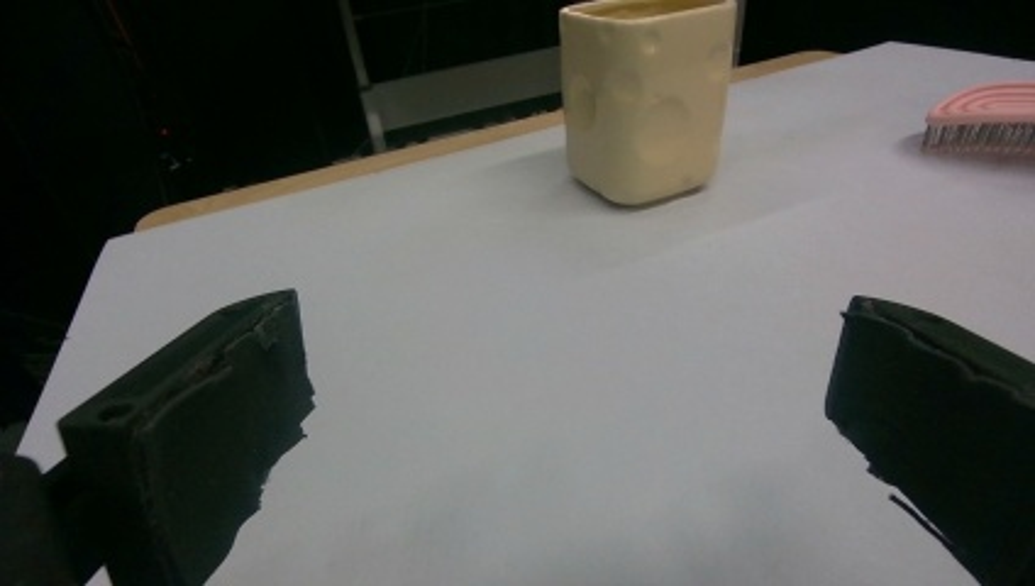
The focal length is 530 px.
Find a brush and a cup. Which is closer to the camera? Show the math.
Brush: pixel (984, 118), depth ≈ 34.2 cm
Cup: pixel (648, 98), depth ≈ 29.3 cm
Depths: 29.3 < 34.2
Closer: cup
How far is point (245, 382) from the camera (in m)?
0.072
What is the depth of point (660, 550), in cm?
16.3
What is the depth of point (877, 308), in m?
0.083
